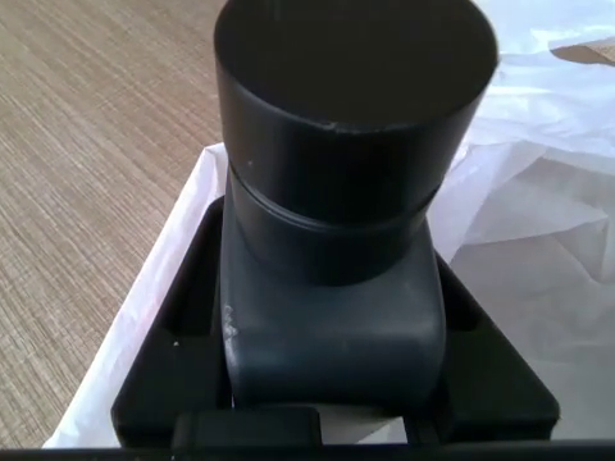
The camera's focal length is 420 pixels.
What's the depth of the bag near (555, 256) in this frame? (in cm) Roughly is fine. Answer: Close to 21 cm.
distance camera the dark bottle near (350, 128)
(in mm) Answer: 46 mm from the camera.
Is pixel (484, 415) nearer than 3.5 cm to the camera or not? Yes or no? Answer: no
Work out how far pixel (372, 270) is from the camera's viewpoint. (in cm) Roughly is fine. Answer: 7 cm from the camera.
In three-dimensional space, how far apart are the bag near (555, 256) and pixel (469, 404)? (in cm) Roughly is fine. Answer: approx 16 cm
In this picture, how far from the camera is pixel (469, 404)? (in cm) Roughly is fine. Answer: Pixel (469, 404) sits about 7 cm away.
